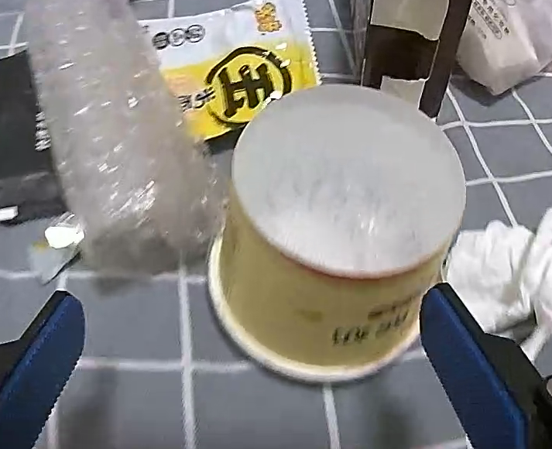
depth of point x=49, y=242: 18.1 centimeters
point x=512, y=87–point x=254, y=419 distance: 22.8 centimeters
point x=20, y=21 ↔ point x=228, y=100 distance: 16.1 centimeters
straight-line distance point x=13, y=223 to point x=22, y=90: 8.1 centimeters
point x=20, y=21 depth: 25.0 centimeters
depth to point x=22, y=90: 21.8 centimeters
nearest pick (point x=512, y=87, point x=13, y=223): Point x=13, y=223
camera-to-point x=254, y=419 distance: 15.4 centimeters
